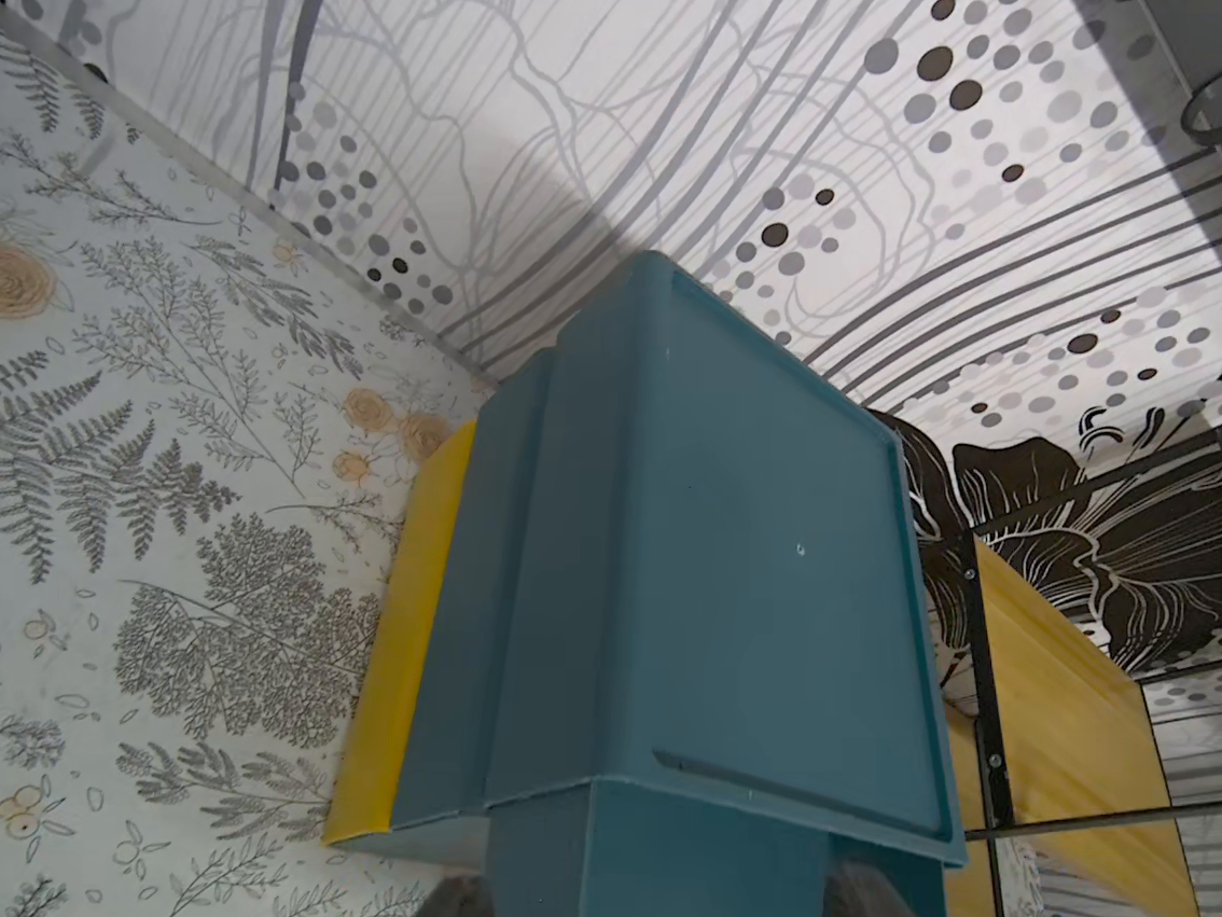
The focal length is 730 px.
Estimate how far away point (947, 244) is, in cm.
44.1
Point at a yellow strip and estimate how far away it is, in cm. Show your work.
Pixel: (372, 763)
Opposite edges: (355, 836), (446, 442)
Size in the image = sqrt((446 - 355)^2 + (836 - 442)^2) = 404 px
Actual size: about 19.7 cm
Distance = focal length * actual size / size in the image = 730 * 19.7 / 404 = 35.6 cm
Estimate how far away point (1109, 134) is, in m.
0.383
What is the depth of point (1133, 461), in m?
0.537
